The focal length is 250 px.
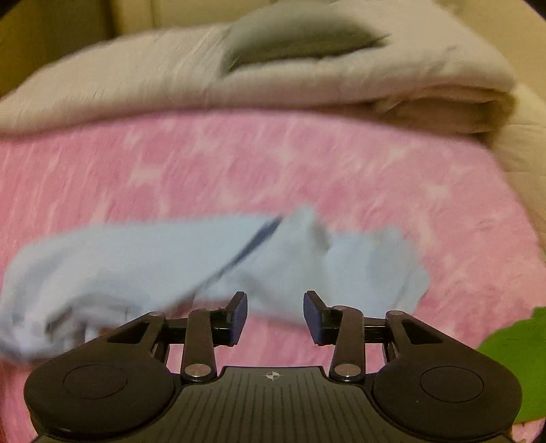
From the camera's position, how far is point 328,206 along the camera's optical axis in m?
0.44

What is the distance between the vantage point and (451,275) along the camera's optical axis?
0.37 m

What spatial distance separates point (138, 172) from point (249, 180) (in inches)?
9.16

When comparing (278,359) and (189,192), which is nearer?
(278,359)

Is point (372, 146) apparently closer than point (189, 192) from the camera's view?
No

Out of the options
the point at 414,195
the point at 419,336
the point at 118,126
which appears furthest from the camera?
the point at 118,126

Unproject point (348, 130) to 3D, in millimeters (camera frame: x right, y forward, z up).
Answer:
(189, 551, 255)

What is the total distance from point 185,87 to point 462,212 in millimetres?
693

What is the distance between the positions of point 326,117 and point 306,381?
627 mm

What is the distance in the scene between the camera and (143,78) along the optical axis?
0.51 meters

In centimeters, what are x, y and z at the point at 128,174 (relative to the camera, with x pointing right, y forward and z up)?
(-28.8, 46.5, 13.1)

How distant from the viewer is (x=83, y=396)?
3.9 centimetres

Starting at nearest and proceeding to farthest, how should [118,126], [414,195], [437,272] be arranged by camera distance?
[437,272] < [414,195] < [118,126]

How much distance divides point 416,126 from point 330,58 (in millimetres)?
306

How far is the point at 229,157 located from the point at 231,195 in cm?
9.9

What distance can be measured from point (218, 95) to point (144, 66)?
0.28m

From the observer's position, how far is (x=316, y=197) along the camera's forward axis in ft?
1.46

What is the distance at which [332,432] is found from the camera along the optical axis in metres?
0.04

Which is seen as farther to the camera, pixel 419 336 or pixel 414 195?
pixel 414 195

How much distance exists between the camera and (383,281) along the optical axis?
0.36 meters

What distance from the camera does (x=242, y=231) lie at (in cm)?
39.1

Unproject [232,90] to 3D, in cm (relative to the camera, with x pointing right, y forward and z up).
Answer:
(-8.3, 52.4, 34.2)

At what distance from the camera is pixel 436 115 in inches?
22.24
